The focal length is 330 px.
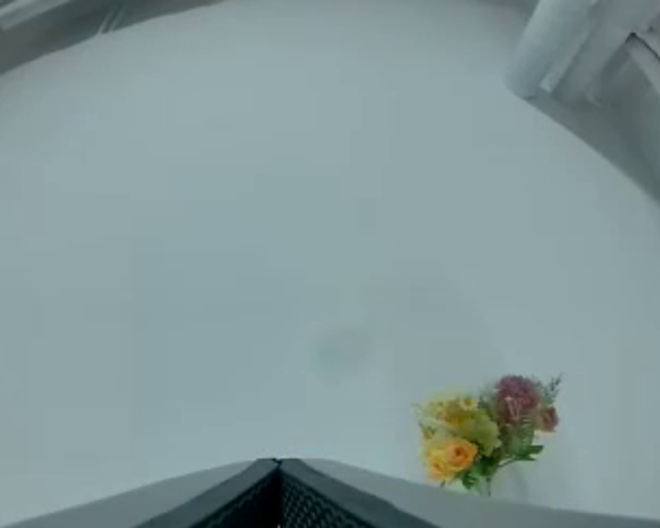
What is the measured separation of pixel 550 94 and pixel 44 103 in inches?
76.40

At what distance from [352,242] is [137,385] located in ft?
1.982

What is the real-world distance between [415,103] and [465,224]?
1.408 ft

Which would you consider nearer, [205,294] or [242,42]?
[205,294]

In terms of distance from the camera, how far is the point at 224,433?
604mm

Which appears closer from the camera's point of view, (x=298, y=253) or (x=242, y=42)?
(x=298, y=253)

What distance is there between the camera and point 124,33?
1143mm

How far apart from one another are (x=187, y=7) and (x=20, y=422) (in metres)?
1.717

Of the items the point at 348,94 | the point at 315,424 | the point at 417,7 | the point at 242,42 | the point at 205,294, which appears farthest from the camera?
the point at 417,7

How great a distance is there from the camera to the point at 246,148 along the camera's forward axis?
0.881 metres

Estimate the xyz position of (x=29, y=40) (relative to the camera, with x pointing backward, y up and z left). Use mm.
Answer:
(-1211, 1347, 1608)

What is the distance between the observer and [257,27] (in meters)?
1.125

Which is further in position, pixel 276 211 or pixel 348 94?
pixel 348 94

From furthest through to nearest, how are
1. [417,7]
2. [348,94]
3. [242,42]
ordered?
[417,7] → [242,42] → [348,94]

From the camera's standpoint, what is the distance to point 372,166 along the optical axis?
0.875 meters

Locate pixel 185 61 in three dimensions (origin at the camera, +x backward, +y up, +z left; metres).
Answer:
(-1.039, 0.754, 0.496)

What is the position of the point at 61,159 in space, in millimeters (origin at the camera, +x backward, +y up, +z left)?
(-863, 378, 874)

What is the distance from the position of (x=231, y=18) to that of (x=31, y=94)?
0.929 metres

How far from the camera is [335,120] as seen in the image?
36.73 inches

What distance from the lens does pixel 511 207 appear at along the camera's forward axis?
33.75 inches

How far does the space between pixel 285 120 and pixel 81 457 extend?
1.048 meters

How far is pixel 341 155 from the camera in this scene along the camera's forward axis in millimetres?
884

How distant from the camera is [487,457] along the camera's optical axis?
408 mm
